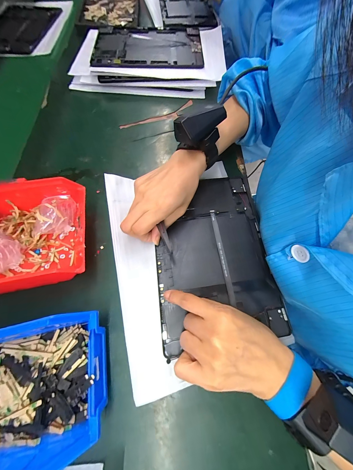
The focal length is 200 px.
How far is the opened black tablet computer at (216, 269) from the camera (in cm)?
28.1
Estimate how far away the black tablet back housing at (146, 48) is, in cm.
44.9
